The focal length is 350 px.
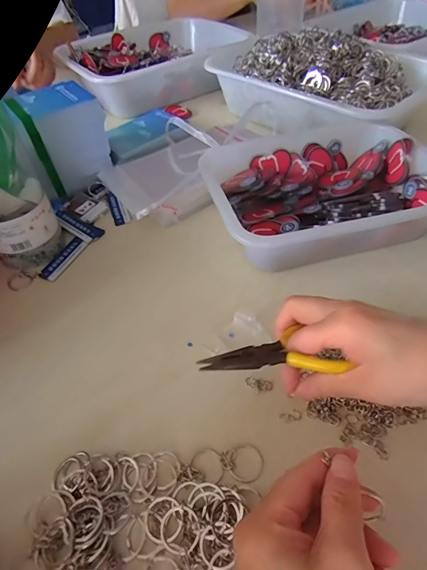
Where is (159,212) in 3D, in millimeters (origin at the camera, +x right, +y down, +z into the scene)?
(-64, -86, 418)

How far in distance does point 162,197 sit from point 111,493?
0.31 m

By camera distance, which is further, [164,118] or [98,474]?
[164,118]

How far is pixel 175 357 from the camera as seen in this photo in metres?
0.31

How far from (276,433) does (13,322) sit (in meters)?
0.26

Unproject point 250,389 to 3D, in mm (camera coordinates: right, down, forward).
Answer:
(30, 84, 284)

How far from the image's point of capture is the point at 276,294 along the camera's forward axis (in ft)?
1.12

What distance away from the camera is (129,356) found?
312 mm

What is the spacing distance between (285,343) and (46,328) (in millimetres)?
227

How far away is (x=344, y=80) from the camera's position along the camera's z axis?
0.49 m

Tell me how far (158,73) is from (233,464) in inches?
23.60

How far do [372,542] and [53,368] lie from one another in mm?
257

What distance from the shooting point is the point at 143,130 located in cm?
54.1

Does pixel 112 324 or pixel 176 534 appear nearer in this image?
pixel 176 534

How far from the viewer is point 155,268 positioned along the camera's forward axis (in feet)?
1.27

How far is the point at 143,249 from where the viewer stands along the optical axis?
0.41 m

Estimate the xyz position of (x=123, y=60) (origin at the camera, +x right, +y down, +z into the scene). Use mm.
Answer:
(-159, -399, 628)

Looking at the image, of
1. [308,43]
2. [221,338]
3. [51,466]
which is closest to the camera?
[51,466]

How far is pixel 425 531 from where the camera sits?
8.64 inches

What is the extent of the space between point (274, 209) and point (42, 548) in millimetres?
355

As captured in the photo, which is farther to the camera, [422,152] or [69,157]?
[69,157]

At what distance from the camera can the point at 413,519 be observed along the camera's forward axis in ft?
0.73

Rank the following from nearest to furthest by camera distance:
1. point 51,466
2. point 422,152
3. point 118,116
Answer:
1. point 51,466
2. point 422,152
3. point 118,116
